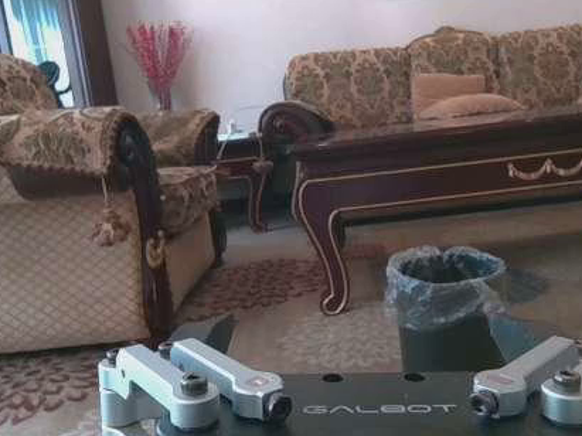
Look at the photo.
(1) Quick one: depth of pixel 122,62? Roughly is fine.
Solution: Maybe 367 cm.
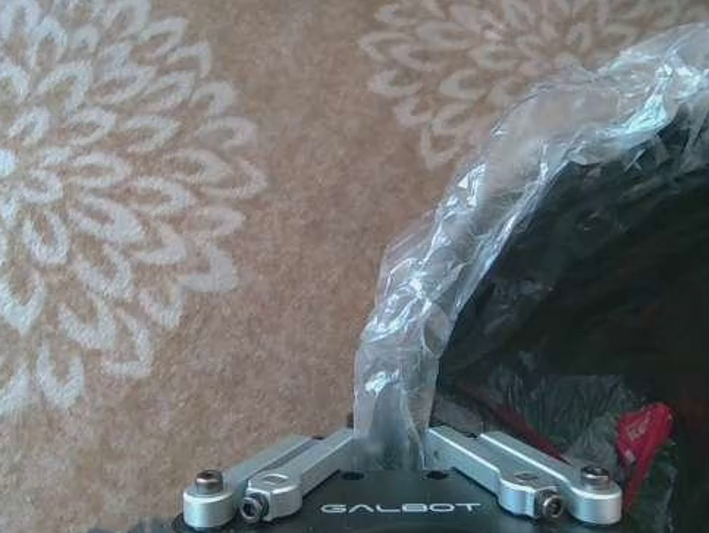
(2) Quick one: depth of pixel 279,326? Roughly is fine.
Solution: Maybe 49 cm.
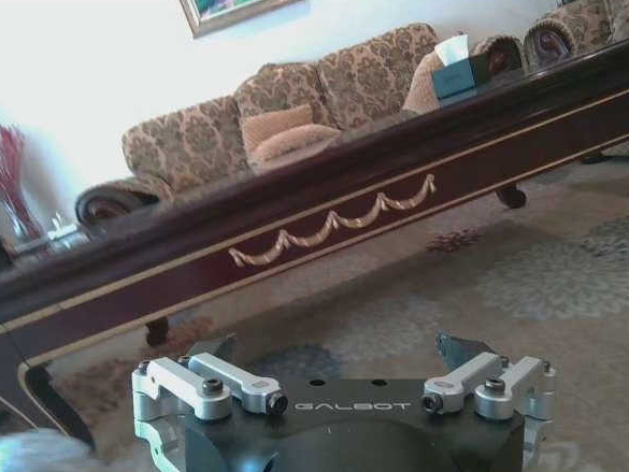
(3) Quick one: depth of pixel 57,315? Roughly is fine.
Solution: Maybe 87 cm.
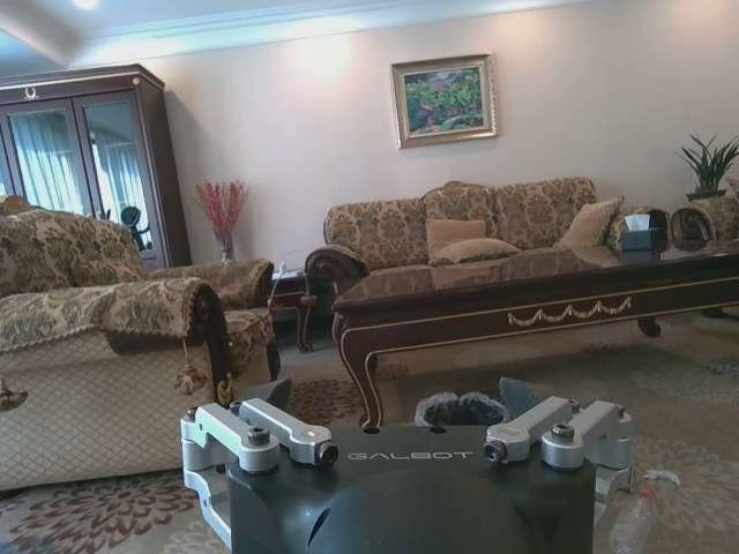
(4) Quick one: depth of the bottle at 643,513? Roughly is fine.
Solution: Maybe 105 cm.
